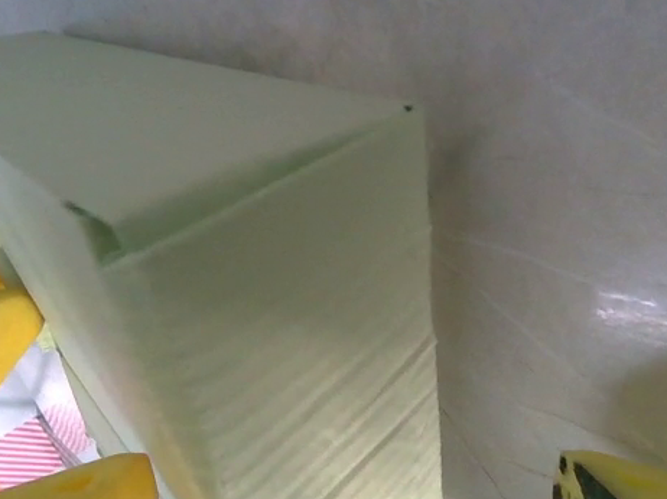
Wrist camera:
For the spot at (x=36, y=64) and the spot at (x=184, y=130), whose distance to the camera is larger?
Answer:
The spot at (x=36, y=64).
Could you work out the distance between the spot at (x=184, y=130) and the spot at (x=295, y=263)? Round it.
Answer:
~3 cm.
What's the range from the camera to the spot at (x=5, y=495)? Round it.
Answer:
~8 cm.
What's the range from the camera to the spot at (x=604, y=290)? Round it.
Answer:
~8 cm.
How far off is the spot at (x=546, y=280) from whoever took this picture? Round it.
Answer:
~9 cm.
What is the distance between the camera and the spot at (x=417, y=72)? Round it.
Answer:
~9 cm.
